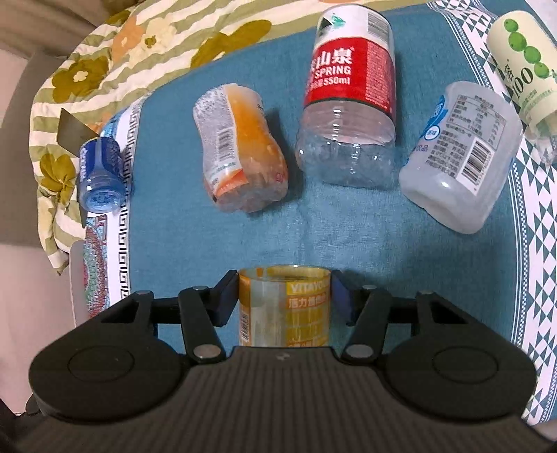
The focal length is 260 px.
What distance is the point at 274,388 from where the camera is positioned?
0.045 metres

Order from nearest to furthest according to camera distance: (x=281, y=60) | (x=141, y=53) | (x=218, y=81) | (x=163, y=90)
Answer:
(x=281, y=60)
(x=218, y=81)
(x=163, y=90)
(x=141, y=53)

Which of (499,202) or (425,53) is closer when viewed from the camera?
(499,202)

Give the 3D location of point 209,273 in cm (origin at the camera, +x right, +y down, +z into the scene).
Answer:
(-6.5, 5.1, 22.5)

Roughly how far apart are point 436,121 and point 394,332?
0.132m

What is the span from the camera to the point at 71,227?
73.4cm

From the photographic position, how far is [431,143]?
0.113 metres

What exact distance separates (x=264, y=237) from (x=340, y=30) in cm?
16.1

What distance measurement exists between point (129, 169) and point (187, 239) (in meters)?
0.149

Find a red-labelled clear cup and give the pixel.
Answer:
[348, 101]

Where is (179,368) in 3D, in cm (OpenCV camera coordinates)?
(-2.3, 3.5, 4.8)

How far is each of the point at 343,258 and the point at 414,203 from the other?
2.48 inches

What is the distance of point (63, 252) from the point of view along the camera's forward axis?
765mm

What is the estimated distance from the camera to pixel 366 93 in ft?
0.409

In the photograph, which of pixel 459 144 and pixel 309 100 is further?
pixel 309 100

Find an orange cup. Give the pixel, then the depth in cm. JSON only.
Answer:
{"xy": [240, 149], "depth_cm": 15.6}

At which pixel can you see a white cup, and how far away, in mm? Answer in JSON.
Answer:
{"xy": [459, 156], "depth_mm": 101}

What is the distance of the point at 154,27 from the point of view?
67.8 cm

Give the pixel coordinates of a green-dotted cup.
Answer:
[522, 66]

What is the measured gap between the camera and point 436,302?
7.7cm

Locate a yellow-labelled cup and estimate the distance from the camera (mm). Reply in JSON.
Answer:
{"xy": [284, 307], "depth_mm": 115}

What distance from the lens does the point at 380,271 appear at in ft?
0.547
